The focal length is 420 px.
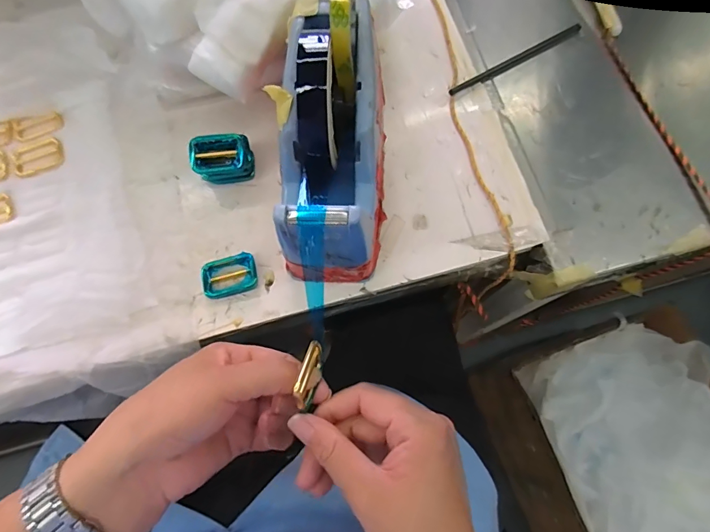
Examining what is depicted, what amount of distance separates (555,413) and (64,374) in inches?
26.85

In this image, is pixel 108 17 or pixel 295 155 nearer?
pixel 295 155

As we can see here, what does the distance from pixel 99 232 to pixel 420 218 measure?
269mm

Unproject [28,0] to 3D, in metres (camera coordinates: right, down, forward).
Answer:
(-0.354, -0.288, 0.456)

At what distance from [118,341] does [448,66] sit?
376 mm

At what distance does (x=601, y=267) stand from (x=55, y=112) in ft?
1.674

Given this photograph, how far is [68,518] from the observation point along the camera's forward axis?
0.711ft

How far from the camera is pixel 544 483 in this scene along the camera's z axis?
0.716 m

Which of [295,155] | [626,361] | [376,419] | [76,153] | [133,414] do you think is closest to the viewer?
[133,414]

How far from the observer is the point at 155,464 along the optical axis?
23.7cm

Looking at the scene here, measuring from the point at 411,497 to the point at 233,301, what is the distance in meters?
0.198

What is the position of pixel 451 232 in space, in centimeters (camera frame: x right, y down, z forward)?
(8.1, -2.8, 35.3)

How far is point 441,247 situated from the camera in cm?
35.1

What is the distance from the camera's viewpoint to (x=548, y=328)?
0.943 meters

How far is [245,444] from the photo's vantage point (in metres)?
0.314

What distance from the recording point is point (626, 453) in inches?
25.60

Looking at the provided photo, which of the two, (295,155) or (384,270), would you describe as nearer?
(295,155)

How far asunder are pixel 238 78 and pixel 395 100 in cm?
14.5

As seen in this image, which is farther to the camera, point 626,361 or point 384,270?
point 626,361

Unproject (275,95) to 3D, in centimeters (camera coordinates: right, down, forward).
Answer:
(-5.7, -12.2, 30.0)

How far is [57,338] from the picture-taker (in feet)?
1.092

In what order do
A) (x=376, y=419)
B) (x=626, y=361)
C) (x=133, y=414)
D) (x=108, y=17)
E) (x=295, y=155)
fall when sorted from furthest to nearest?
(x=626, y=361), (x=108, y=17), (x=295, y=155), (x=376, y=419), (x=133, y=414)

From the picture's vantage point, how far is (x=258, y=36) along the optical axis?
1.065 feet
